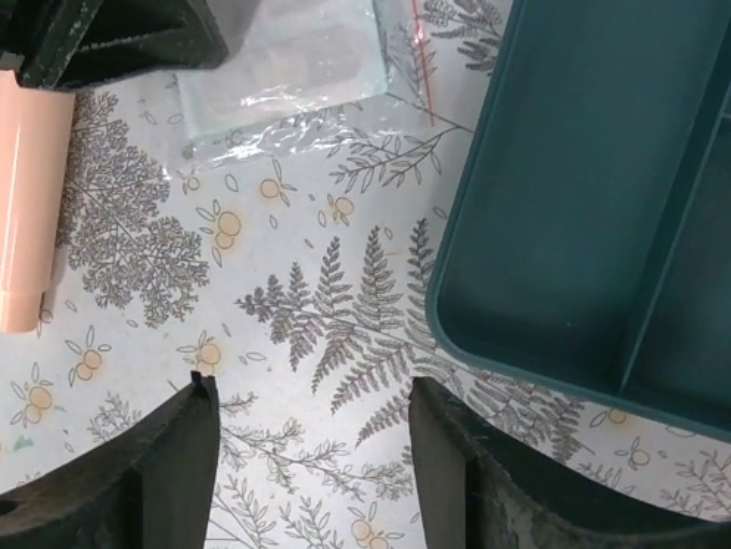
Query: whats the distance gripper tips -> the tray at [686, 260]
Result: 176 millimetres
